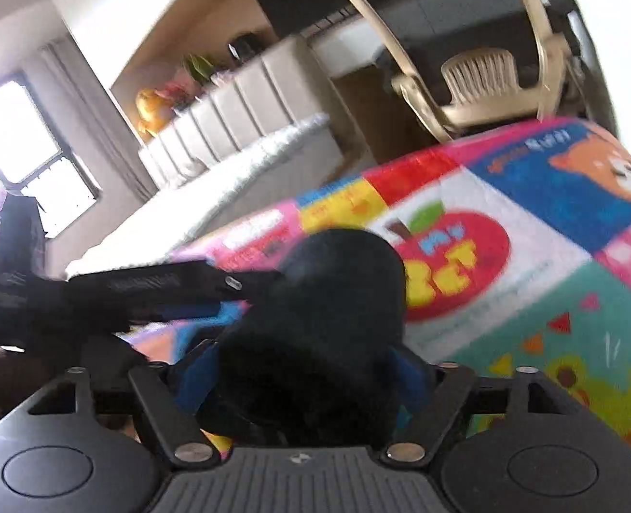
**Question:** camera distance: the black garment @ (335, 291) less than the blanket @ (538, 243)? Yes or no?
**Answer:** yes

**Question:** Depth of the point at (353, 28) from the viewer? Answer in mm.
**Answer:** Around 1089 mm.

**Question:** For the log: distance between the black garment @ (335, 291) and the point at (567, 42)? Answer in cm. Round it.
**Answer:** Somewhere around 89 cm.

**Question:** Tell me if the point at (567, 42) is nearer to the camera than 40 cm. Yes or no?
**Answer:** no

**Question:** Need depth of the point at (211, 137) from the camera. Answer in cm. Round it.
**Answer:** Estimated at 167 cm.

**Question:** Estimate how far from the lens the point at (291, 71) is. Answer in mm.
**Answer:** Its depth is about 1241 mm.

